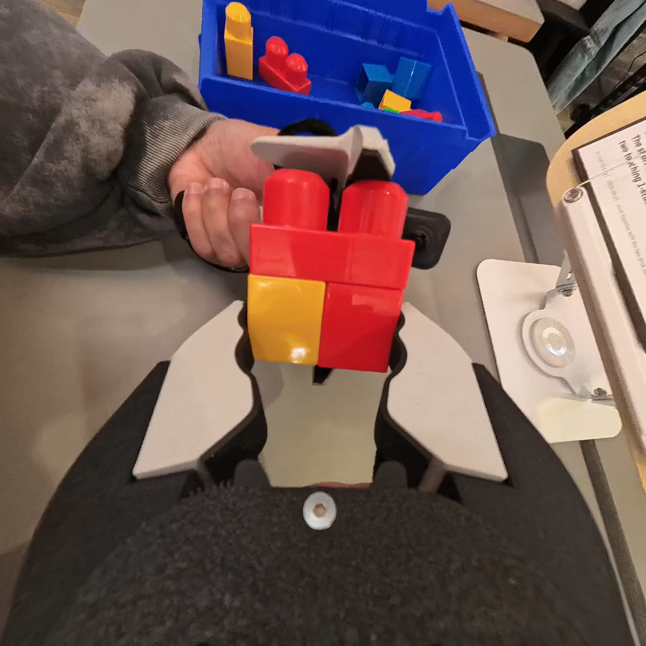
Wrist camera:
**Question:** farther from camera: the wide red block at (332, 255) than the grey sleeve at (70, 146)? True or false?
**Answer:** False.

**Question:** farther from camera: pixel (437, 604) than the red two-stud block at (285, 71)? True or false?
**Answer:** False.

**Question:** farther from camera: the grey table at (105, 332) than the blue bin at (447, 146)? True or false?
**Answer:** False.

